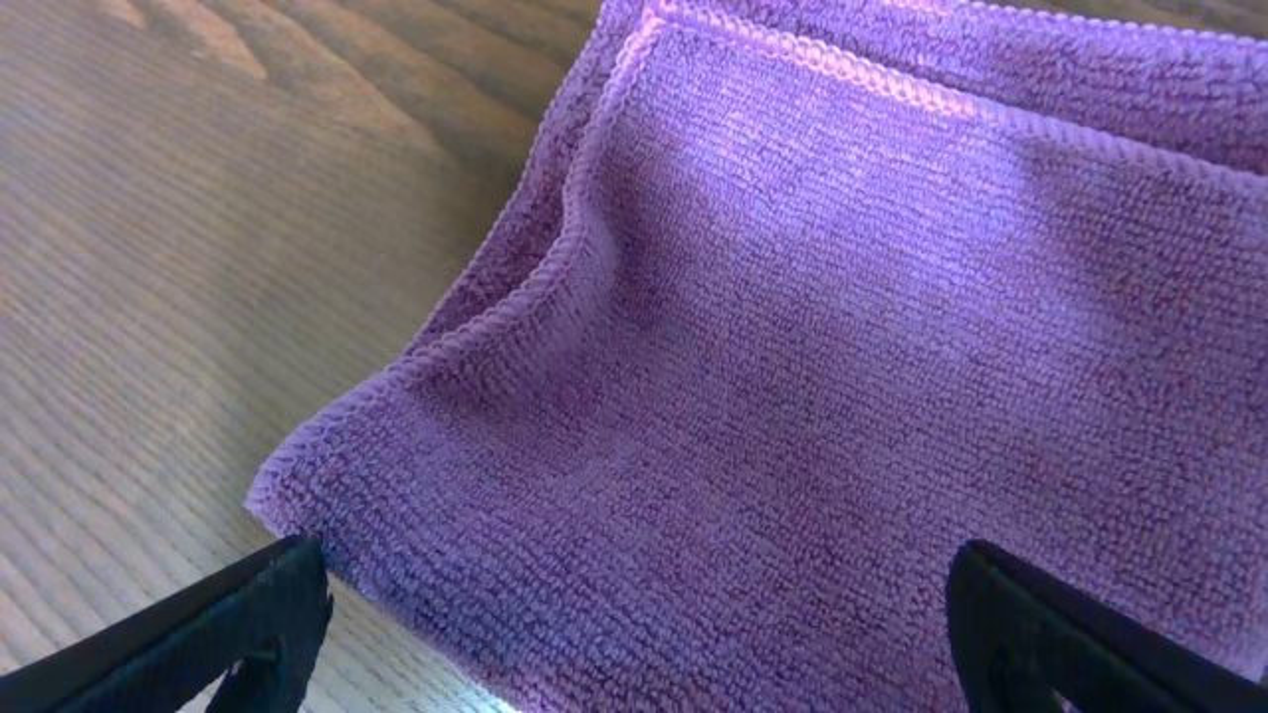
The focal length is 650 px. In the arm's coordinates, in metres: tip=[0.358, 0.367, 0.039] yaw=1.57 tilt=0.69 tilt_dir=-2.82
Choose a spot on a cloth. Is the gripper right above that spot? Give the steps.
Cloth: at (846, 327)
Spot straight below the gripper: (650, 577)
Gap right in the picture ~ 0.036 m
Gap up in the picture ~ 0.049 m
Picture right, in the arm's axes = (cos(yaw), sin(yaw)) = (cos(1.57), sin(1.57)) = (0.001, 1.000)
Picture up, in the arm's axes = (-sin(yaw), cos(yaw)) = (-1.000, 0.001)
Move = gap right * picture right + gap up * picture up = 0.036 * (0.001, 1.000) + 0.049 * (-1.000, 0.001) = (-0.049, 0.036) m
Target = tip + move = (0.358, 0.367) + (-0.049, 0.036) = (0.309, 0.403) m
Distance to move = sqrt((-0.049)**2 + 0.036**2) = 0.061 m
Lined up (within 0.02 m)? 0.061 >= 0.02, so no
